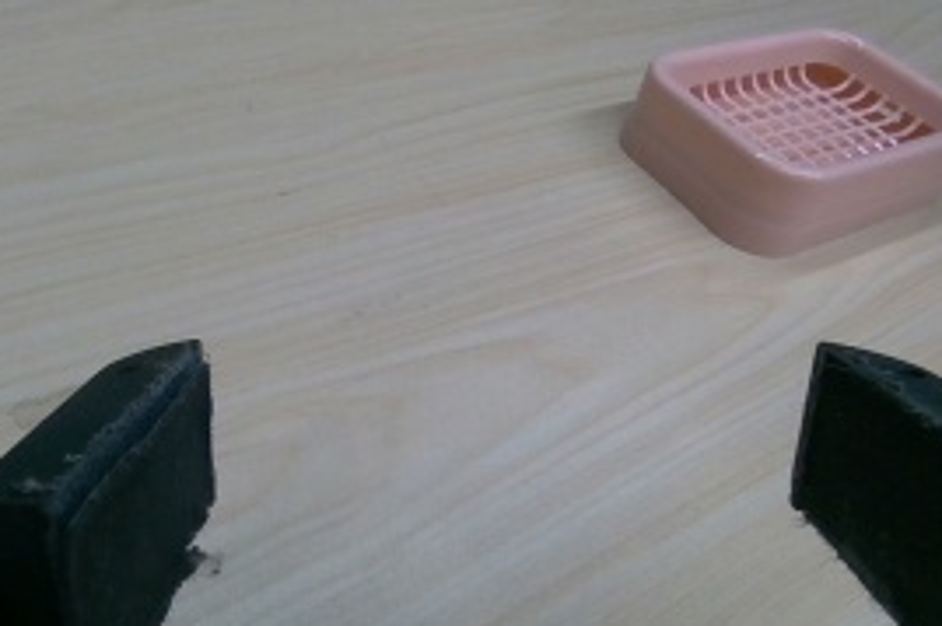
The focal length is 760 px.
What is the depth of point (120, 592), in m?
0.073
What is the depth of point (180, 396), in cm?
8.5
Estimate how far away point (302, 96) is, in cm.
29.8
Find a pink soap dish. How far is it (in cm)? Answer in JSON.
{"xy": [789, 131], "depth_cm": 29.7}
